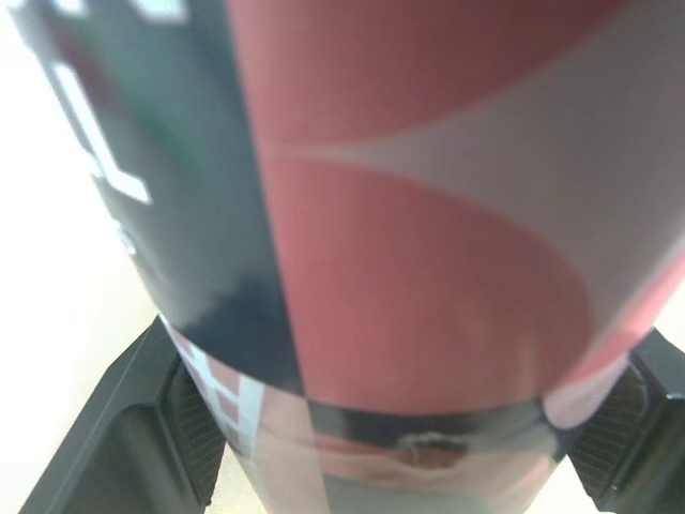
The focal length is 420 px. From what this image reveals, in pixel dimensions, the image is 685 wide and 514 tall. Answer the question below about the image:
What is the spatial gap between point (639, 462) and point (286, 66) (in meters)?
0.071

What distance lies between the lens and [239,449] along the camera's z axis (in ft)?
0.223

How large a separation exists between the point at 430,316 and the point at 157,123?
0.119 feet

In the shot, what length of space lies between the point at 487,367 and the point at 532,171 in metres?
0.028

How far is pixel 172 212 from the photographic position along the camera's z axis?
4.8cm

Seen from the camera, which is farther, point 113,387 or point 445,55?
point 113,387

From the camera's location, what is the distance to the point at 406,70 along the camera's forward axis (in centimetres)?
3.4

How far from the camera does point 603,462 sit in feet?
0.213

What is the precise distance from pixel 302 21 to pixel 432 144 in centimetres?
1.4

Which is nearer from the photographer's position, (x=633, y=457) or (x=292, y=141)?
(x=292, y=141)

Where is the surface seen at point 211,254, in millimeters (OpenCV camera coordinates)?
(-16, 0, 52)

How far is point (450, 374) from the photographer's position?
55mm

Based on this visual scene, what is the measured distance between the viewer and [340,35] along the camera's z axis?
0.108 feet

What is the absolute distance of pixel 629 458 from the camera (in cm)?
6.1

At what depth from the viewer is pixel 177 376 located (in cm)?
6.2

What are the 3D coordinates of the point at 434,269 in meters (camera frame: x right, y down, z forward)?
(0.010, 0.002, 0.046)

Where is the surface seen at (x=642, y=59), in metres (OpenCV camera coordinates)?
(0.025, -0.016, 0.035)

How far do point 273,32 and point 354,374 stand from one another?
0.135 feet

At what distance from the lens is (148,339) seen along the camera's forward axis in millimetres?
68

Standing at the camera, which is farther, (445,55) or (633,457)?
(633,457)

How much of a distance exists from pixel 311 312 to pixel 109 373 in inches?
1.38
